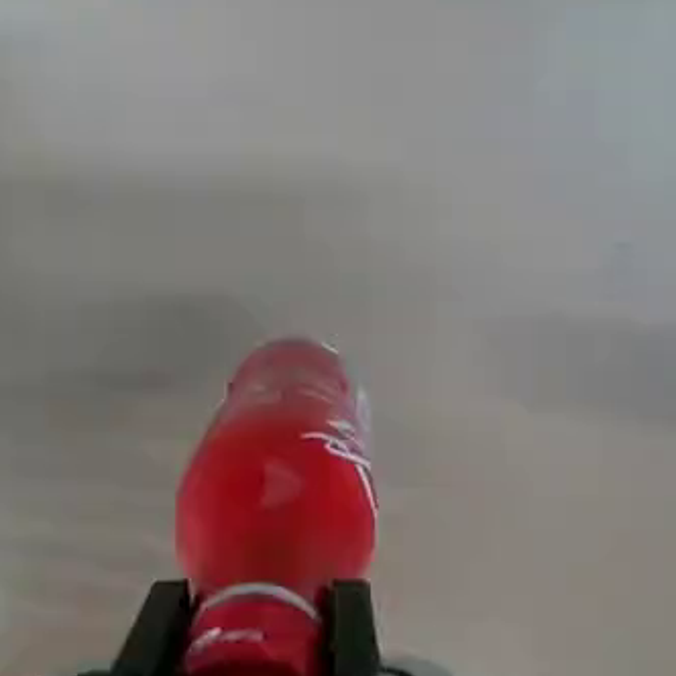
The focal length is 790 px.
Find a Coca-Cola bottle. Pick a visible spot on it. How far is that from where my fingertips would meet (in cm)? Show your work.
Where the fingertips would meet: at (264, 613), depth ≈ 15.6 cm
Coca-Cola bottle: at (275, 526), depth ≈ 16.3 cm
Ahead = object depth − fingertip depth = 16.3 − 15.6 = 0.7 cm
Right of the fingertips ≈ 0.2 cm
Down from the fingertips ≈ -1.5 cm
Straight-line distance = √(ahead² + right² + down²) = √(0.7² + 0.2² + (-1.5)²) = 1.7 cm
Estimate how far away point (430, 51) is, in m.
0.416
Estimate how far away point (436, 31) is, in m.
0.413
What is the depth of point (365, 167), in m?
0.438
